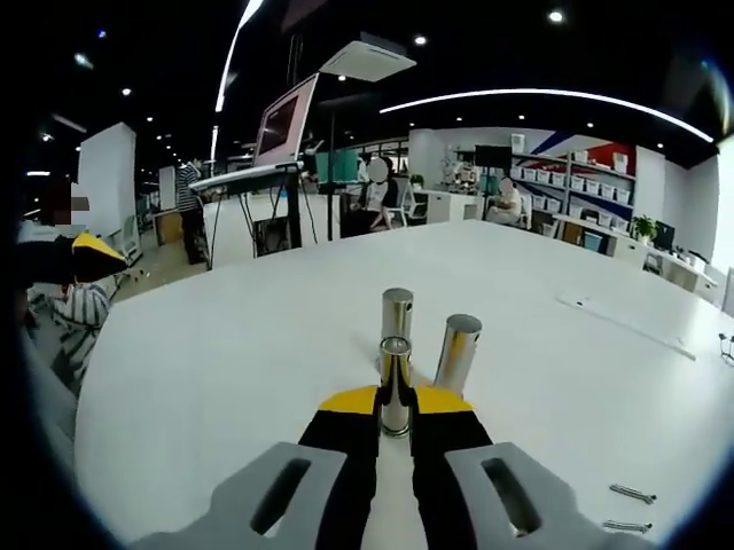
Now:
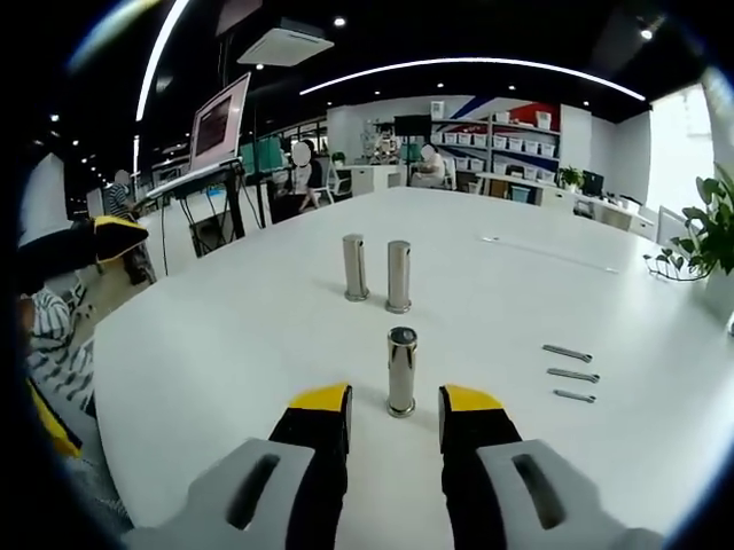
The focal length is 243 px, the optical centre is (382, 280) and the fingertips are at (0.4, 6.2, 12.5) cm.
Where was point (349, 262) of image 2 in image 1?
[389, 320]
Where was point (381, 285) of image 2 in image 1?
[429, 357]
